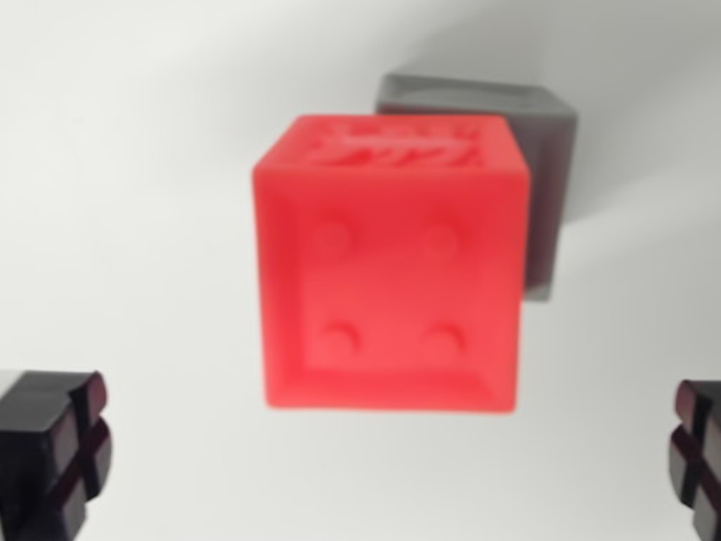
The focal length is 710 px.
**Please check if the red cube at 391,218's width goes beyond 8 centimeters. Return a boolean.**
false

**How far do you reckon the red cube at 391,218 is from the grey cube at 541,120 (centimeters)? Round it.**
That's roughly 6 centimeters.

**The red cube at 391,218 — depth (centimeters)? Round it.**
Roughly 14 centimeters.

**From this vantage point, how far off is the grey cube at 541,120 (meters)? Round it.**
The grey cube at 541,120 sits about 0.18 meters away.

